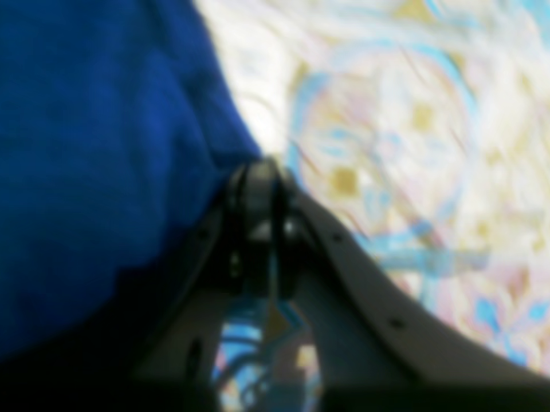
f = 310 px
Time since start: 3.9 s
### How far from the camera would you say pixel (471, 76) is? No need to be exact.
Somewhere near 139 mm.

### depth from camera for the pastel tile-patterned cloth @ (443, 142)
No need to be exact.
144 mm.

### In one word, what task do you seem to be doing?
Folding

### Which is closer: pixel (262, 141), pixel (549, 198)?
Pixel (262, 141), it seems.

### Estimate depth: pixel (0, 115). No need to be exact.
The depth is 111 mm.

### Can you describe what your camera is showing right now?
A blurry close-up shows dark gripper jaws at the edge of a blue piece of fabric, which lies on a pale surface with a colourful pattern in light blue, yellow and pink.

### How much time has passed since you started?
3.9 seconds have passed since the start.

